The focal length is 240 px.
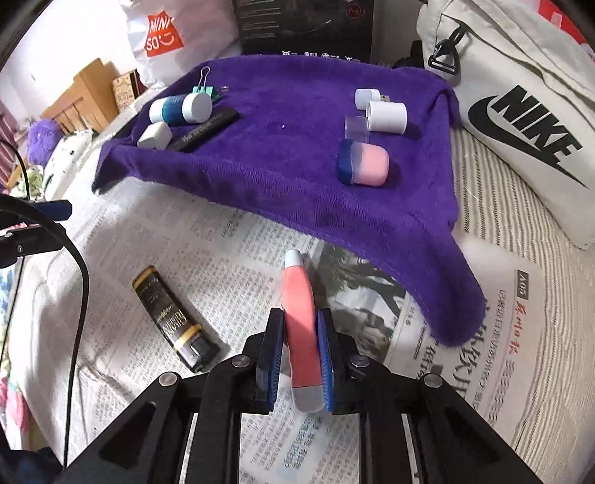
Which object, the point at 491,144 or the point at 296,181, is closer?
the point at 296,181

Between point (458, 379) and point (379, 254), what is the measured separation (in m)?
0.090

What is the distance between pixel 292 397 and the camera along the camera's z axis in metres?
0.105

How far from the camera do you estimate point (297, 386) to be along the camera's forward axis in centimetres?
9.7

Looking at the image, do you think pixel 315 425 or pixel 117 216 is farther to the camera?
pixel 117 216

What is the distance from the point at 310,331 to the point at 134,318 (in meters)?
0.122

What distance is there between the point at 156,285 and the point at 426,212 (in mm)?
162

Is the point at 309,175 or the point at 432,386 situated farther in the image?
the point at 309,175

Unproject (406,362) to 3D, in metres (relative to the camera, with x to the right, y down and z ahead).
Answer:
(0.059, 0.065, 0.108)

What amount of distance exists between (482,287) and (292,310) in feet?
0.399

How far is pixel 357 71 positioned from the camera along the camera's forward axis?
0.212 meters

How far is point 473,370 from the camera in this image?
0.096 metres

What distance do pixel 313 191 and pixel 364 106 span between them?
0.145 metres

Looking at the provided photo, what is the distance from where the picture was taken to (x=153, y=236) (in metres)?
0.163

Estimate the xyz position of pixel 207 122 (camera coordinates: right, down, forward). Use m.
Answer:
(-0.089, -0.120, 0.204)

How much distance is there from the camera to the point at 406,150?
6.88 inches

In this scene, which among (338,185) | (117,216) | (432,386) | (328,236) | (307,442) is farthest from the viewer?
(117,216)

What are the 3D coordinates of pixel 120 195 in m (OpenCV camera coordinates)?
(-0.185, -0.051, 0.195)

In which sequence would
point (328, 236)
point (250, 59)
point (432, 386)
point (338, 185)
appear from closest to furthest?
point (432, 386), point (328, 236), point (338, 185), point (250, 59)

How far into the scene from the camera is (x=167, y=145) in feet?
0.691

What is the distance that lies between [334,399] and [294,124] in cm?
20.9

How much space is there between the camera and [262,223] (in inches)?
6.20

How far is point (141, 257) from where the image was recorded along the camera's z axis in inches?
6.12
